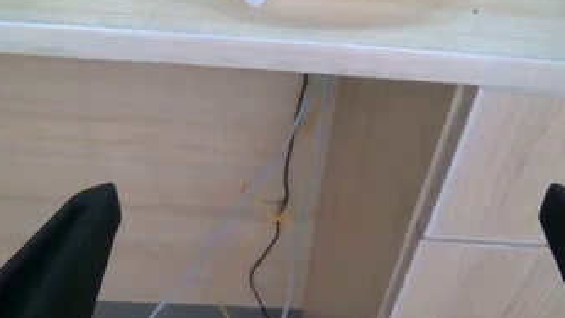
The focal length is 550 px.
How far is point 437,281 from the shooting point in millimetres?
445

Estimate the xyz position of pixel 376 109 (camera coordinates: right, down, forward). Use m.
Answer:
(0.094, -0.048, 0.570)

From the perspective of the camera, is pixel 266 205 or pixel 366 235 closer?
pixel 366 235

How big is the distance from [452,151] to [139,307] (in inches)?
39.53

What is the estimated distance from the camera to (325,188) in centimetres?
93.5

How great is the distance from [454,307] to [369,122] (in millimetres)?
217

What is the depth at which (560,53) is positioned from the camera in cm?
32.4

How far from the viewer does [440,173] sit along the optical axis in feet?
1.26

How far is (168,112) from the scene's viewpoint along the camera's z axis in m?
0.90

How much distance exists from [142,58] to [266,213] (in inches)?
28.91

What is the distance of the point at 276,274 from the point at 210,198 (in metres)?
0.25

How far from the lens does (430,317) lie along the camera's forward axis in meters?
0.48

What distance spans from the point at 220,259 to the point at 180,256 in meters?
0.08

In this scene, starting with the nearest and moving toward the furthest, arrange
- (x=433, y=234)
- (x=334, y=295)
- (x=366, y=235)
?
(x=433, y=234) → (x=366, y=235) → (x=334, y=295)

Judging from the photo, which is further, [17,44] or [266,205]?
[266,205]

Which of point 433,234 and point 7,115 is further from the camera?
point 7,115

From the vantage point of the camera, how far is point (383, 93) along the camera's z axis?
0.54 metres

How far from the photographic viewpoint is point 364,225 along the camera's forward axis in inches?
23.37

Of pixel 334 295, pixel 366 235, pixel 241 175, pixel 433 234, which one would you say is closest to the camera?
pixel 433 234

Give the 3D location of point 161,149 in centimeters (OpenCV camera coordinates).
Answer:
(-20.6, -1.2, 95.3)

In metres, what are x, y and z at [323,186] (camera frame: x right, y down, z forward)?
(0.069, 0.052, 0.962)

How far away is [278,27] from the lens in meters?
0.32

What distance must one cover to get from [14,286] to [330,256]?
2.442ft
